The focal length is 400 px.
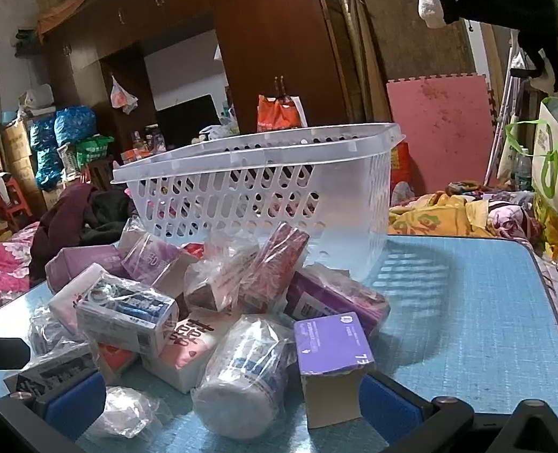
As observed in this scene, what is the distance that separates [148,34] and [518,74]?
2.607 m

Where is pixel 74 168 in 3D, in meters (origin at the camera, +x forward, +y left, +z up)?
(3.029, 1.687, 0.528)

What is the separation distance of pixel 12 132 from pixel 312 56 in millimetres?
2825

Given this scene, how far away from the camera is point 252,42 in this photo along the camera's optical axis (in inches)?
98.69

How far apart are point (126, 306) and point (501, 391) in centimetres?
23.8

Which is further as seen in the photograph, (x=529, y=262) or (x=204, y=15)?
(x=204, y=15)

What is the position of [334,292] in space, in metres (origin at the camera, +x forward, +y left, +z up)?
(0.246, -0.035, -0.040)

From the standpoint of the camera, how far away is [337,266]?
0.342m

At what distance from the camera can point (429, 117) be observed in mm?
2600

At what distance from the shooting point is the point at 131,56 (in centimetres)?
324.7

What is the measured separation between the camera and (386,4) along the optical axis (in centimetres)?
253.3

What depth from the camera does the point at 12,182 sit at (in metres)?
3.160

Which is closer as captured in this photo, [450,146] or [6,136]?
[450,146]

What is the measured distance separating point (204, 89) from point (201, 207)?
10.354 feet

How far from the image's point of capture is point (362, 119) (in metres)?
2.628

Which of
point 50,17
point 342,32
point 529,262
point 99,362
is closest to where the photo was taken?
point 99,362

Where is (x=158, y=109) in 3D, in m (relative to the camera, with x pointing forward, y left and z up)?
(3.507, 1.091, 1.111)

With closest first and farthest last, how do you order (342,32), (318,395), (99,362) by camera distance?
(318,395), (99,362), (342,32)

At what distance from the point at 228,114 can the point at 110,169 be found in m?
1.105

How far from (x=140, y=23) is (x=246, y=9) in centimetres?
93.8

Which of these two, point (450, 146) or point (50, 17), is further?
point (50, 17)

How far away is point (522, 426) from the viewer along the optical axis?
6.7 centimetres

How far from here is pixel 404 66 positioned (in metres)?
2.632
